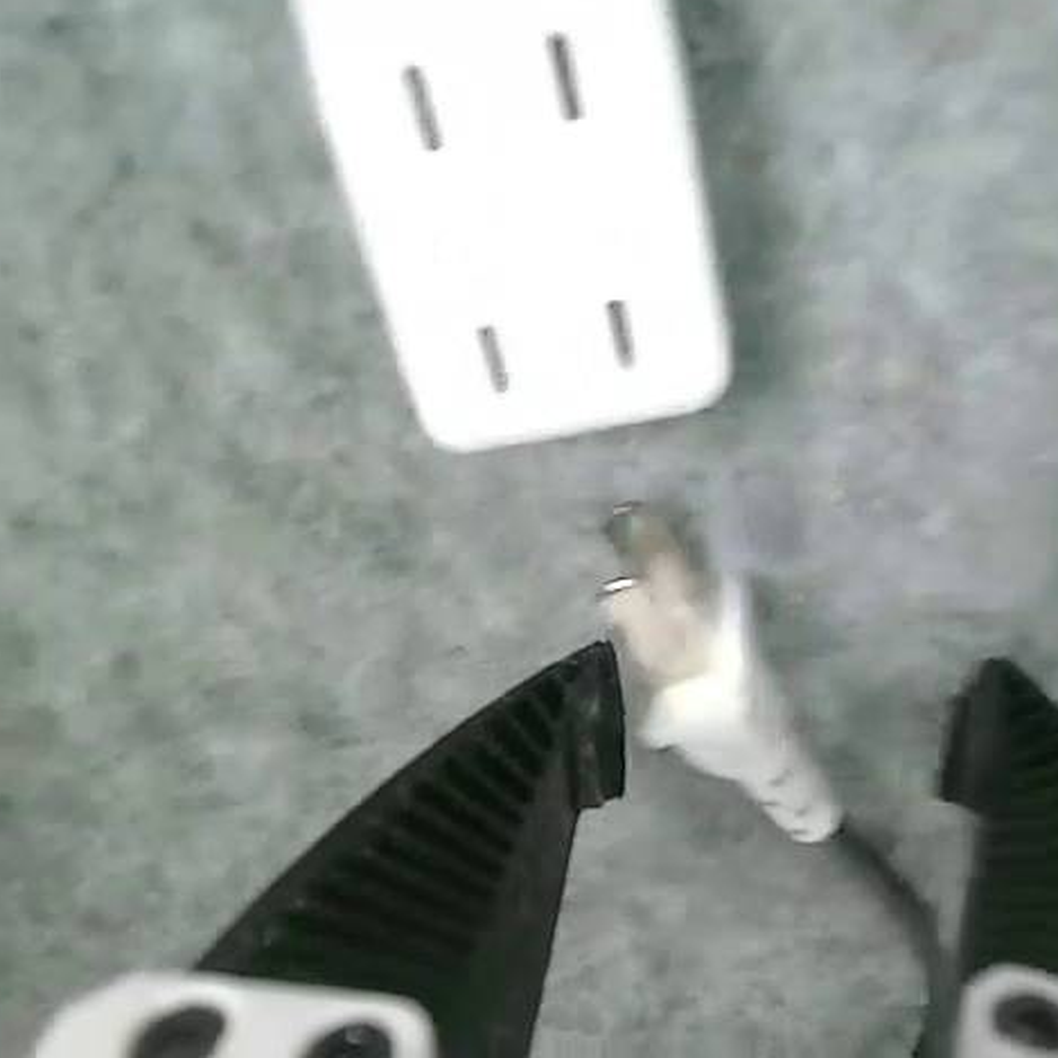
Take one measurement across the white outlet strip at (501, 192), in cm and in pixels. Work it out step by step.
Physical span: about 3.2 cm
Endpoints: (357, 218), (694, 159)
Span in the image = sqrt((694 - 357)^2 + (218 - 159)^2) = 342 px
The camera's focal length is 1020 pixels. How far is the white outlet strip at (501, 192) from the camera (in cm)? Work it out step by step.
Depth = focal length * physical span / span in the image = 1020 * 3.2 / 342 = 9.5 cm
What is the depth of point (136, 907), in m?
0.159
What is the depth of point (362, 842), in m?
0.093
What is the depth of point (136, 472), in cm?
13.0
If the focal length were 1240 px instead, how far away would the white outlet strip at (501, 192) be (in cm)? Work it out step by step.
Depth = focal length * physical span / span in the image = 1240 * 3.2 / 342 = 11.6 cm
